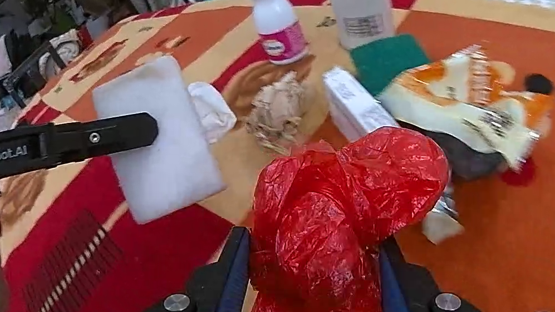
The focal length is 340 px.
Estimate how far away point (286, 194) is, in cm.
10.3
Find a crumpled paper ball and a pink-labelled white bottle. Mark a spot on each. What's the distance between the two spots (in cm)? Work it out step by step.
Crumpled paper ball: pixel (279, 111), depth ≈ 27.2 cm
Pink-labelled white bottle: pixel (276, 28), depth ≈ 36.3 cm
Offset across the image ≈ 10.5 cm
Depth offset = 36.3 - 27.2 = 9.1 cm
Straight-line distance = √(offset across the image² + depth offset²) = √(10.5² + 9.1²) = 13.9 cm
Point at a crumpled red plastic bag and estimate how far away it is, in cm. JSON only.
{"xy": [329, 217], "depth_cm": 9.4}
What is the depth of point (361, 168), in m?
0.102
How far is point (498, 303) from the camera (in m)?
0.154
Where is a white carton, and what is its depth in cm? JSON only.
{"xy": [352, 103], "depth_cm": 23.5}
